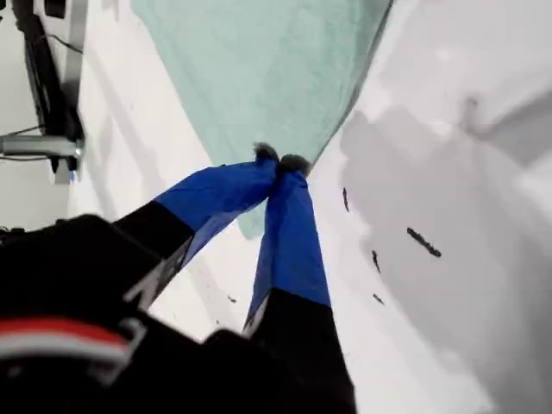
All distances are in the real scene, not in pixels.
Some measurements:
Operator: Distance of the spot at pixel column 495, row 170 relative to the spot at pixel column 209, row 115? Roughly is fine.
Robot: 22 cm
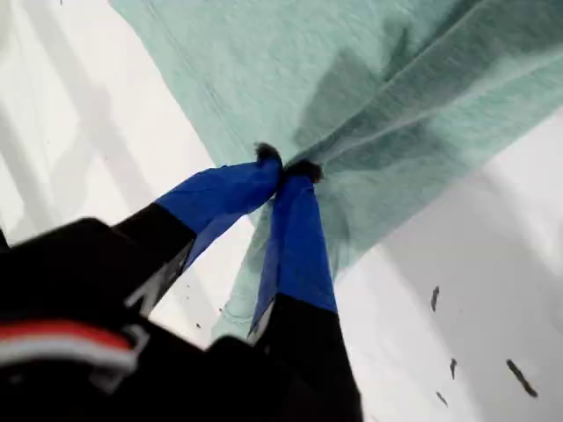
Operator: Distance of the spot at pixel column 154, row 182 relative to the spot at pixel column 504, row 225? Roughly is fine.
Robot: 27 cm
